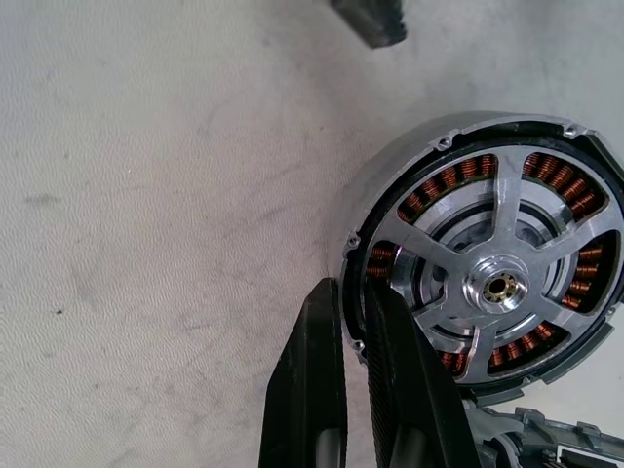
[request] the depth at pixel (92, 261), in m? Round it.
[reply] 0.12 m, roughly.
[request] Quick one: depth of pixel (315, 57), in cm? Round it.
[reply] It's 12 cm away.
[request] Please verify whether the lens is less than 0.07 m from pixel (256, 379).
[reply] no
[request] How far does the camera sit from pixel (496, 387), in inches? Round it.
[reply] That's 4 in.
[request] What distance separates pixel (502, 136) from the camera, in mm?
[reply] 91 mm from the camera.
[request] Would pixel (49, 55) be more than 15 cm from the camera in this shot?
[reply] no
